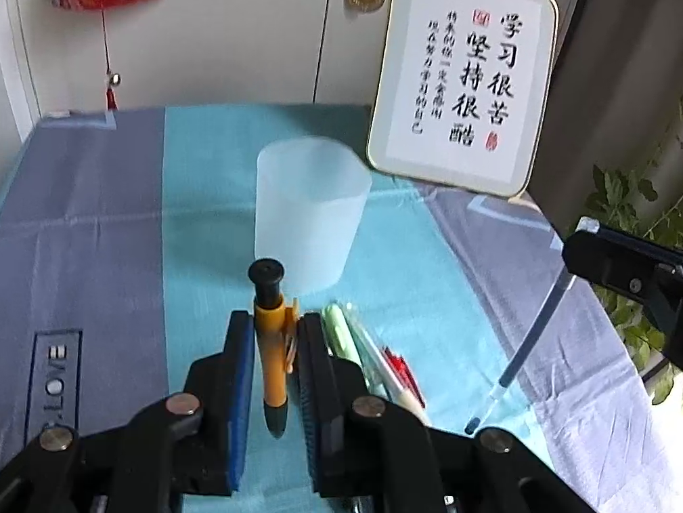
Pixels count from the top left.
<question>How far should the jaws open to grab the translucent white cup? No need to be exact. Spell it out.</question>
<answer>Three inches.</answer>
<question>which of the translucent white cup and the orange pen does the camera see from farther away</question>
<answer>The translucent white cup.</answer>
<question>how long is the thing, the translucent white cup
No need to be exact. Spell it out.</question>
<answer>Five inches.</answer>
